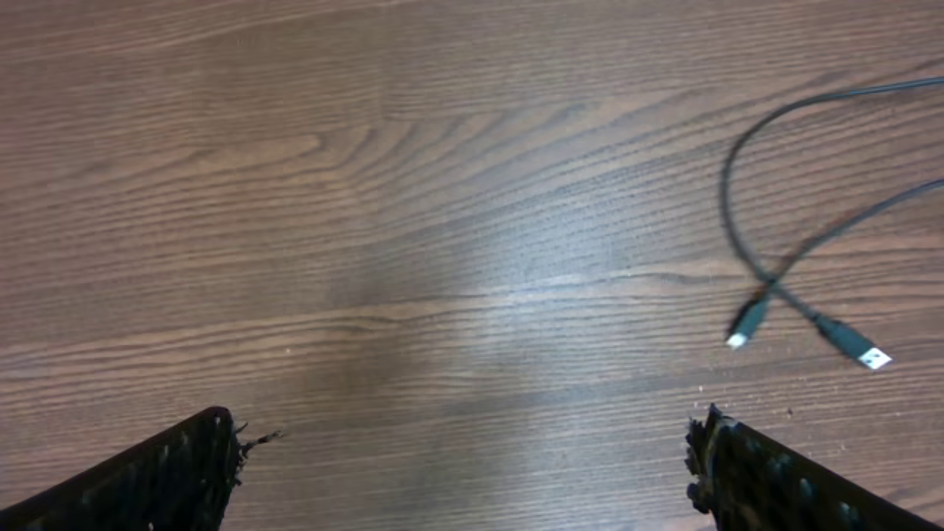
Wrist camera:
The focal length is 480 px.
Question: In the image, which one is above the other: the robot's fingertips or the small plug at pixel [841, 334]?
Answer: The small plug at pixel [841, 334].

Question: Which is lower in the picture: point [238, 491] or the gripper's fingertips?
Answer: Point [238, 491].

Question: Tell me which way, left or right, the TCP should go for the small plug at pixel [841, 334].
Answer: Right.

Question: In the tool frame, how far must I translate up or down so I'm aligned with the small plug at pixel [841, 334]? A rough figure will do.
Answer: 11 cm down.

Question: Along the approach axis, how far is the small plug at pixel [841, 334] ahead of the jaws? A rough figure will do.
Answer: Roughly 19 cm.

